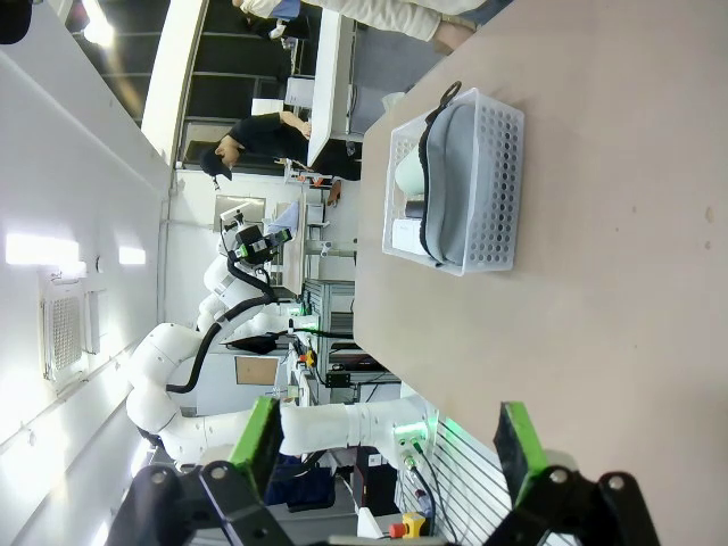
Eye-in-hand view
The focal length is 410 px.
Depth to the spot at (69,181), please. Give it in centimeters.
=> 233.1 centimeters
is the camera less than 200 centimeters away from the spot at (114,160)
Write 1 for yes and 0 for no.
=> 0
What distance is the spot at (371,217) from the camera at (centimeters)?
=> 103.0 centimeters
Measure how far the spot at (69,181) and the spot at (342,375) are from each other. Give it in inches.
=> 92.9 inches
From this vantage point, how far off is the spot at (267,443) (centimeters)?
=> 12.1 centimeters
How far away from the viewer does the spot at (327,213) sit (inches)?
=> 206.1 inches
